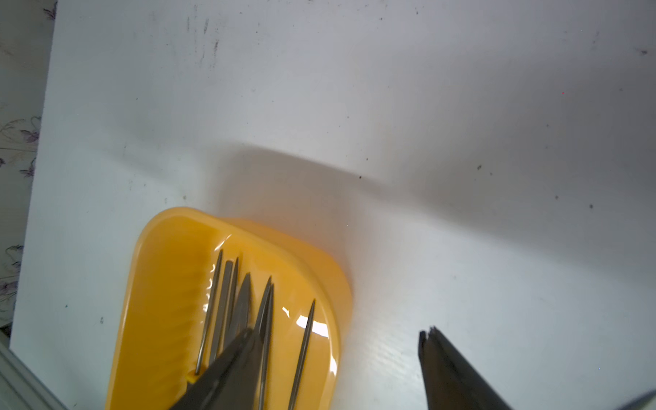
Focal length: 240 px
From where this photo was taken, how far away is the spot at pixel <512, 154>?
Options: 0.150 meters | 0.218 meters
0.150 meters
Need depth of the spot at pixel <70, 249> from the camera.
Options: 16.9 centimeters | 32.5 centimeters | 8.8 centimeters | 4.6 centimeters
32.5 centimeters
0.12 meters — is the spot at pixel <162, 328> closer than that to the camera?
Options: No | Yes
No
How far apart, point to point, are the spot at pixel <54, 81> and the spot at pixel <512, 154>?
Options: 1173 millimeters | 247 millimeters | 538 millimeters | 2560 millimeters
538 millimeters
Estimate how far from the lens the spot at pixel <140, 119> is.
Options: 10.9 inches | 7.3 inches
10.9 inches
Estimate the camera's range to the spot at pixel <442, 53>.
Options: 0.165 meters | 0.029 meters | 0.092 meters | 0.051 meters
0.165 meters
